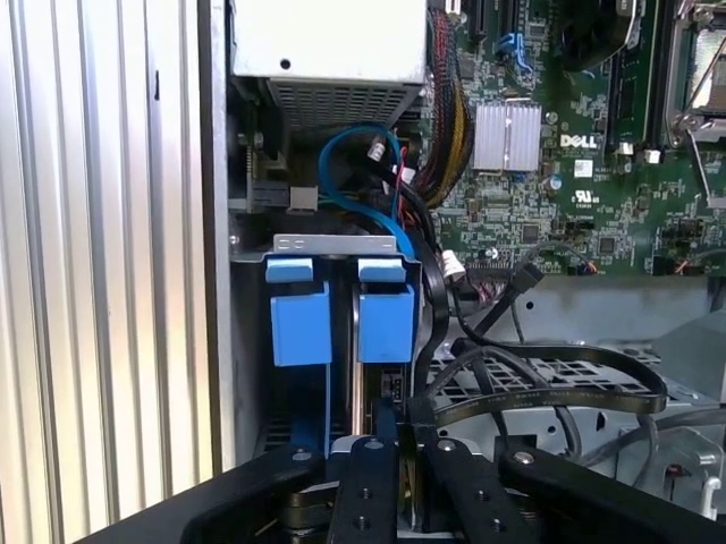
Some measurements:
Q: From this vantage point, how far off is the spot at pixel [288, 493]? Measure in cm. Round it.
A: Approximately 10 centimeters.
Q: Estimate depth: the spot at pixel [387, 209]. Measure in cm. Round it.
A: Approximately 22 centimeters.
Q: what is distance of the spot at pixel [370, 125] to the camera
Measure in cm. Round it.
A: Approximately 20 centimeters.
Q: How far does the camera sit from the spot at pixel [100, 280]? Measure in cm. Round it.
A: Approximately 30 centimeters.
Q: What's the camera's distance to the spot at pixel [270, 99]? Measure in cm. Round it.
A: Approximately 17 centimeters.
